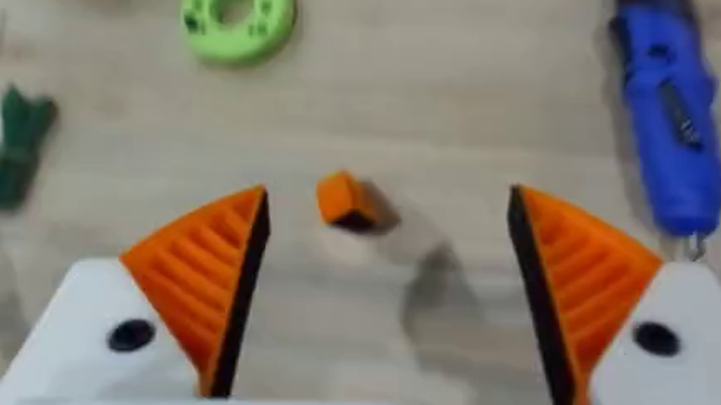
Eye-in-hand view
A string stretched from the small orange wedge near (349, 199) to the point at (30, 29) would measure fourteen inches.
When the small orange wedge near (349, 199) and the dark green vegetable near (14, 145) are compared by distance to the camera, the closer is the small orange wedge.
The photo places the point at (82, 14) at a depth of twenty inches.
The z-distance from the camera to the blue screwdriver near (665, 109) is fourteen inches.
The direct distance between the blue screwdriver near (665, 109) and the point at (463, 260) works out to six inches.
The camera is separated from the point at (344, 152) by eighteen inches.
